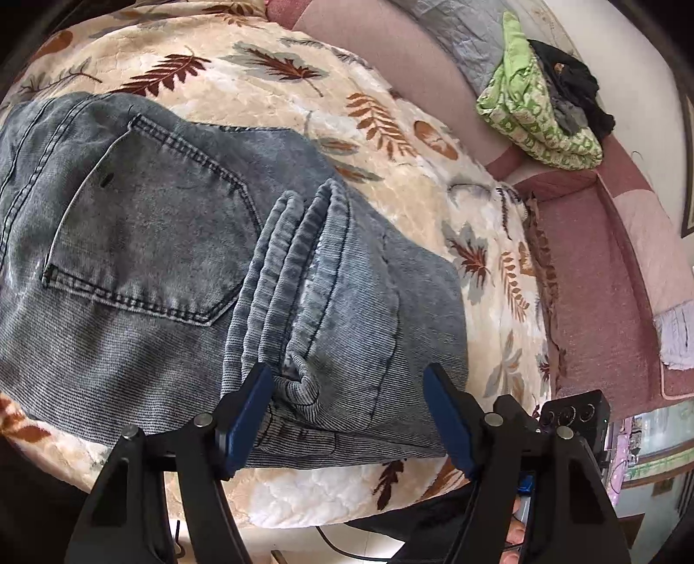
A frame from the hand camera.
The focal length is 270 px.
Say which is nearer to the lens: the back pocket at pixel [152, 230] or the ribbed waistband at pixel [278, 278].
The back pocket is closest.
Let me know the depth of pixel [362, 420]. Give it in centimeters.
Roughly 13.7 cm.
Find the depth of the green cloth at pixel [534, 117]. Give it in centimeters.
Looks like 36.4 cm.
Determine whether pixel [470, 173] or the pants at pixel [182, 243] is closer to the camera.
I'd say the pants at pixel [182, 243].
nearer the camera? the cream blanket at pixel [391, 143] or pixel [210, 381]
Pixel [210, 381] is nearer the lens.
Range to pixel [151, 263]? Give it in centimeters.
Estimated at 10.6 cm.
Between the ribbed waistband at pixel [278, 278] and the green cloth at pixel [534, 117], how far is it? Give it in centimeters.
About 62.3 cm, straight-line.
